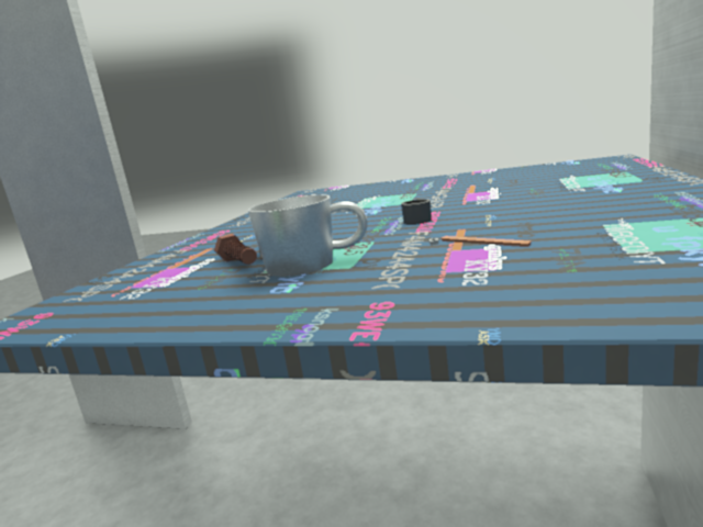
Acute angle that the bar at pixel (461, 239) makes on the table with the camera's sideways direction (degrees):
43 degrees
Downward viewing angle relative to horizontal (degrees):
16 degrees
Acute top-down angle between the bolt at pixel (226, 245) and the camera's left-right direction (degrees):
58 degrees
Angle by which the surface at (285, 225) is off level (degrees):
86 degrees
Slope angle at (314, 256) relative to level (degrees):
83 degrees
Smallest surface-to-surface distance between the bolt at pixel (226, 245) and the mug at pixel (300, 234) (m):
0.013 m
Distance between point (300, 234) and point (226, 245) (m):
0.146 m
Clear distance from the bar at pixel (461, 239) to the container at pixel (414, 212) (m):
0.102 m
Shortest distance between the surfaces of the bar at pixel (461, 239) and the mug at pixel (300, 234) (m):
0.090 m
